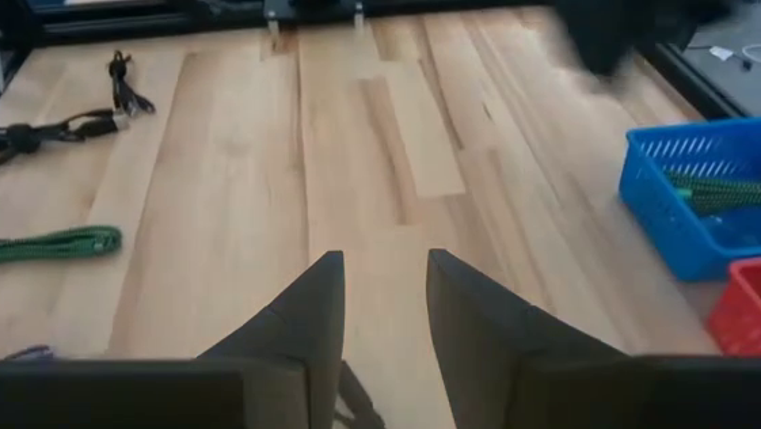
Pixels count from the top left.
What is the full left/right, up/down, forward/back move of the jaws toward the red bin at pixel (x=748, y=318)?
21.8cm right, 9.9cm down, 11.4cm forward
Give the distance from the end effector fingertips to the blue basket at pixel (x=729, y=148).
Approximately 37.9cm
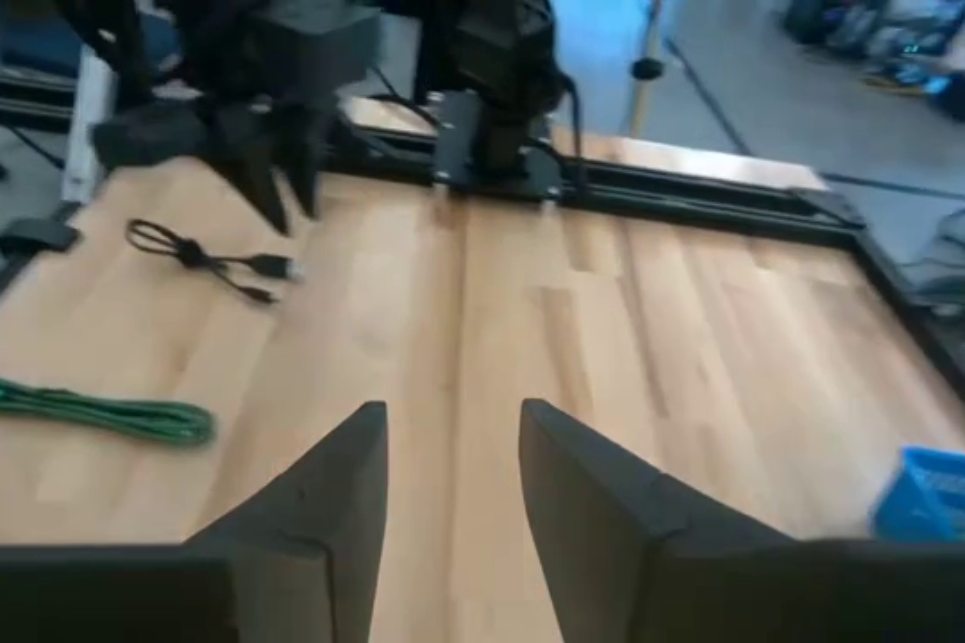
What is the full left/right, up/down, forward/back move of the jaws toward the blue basket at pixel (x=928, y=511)?
26.8cm right, 14.4cm down, 15.7cm forward
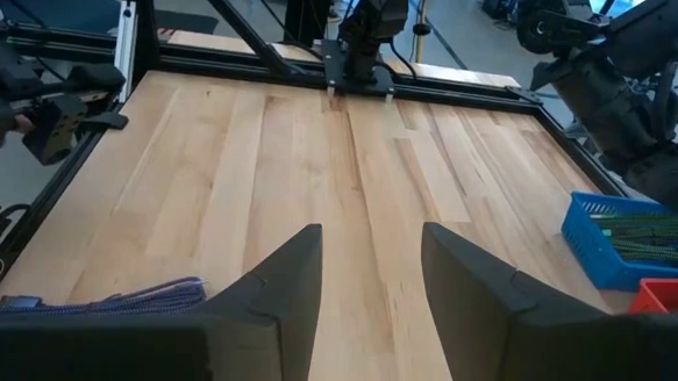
What is the full left/right, up/down, forward/back move of the jaws toward the blue basket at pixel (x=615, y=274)?
28.2cm right, 18.3cm down, 24.1cm forward
